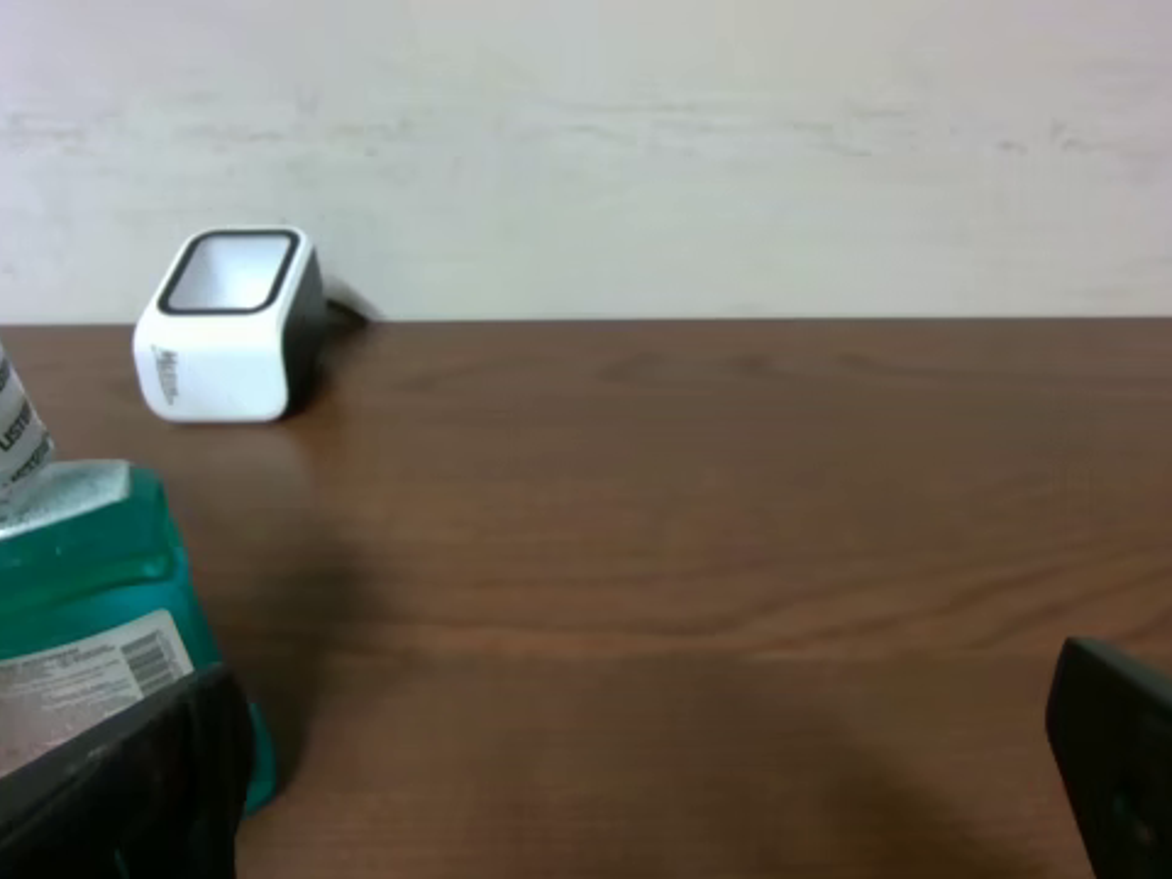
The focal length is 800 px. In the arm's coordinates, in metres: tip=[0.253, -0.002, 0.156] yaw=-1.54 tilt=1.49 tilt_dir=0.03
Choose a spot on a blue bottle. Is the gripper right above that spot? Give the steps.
Blue bottle: at (28, 606)
Going straight down, the gripper lands: below the picture
Gap right in the picture ≈ -0.151 m
Gap up in the picture ≈ 0.084 m
Picture right, in the arm's axes = (cos(yaw), sin(yaw)) = (cos(-1.54), sin(-1.54)) = (0.031, -1.000)
Picture up, in the arm's axes = (-sin(yaw), cos(yaw)) = (1.000, 0.031)
Move = gap right × picture right + gap up × picture up = -0.151 × (0.031, -1.000) + 0.084 × (1.000, 0.031) = (0.079, 0.154) m
New position = tip + move = (0.253, -0.002) + (0.079, 0.154) = (0.332, 0.152) m
Length of the move = √(0.079² + 0.154²) = 0.173 m
Lined up (within 0.02 m)? 0.173 ≥ 0.02, so no
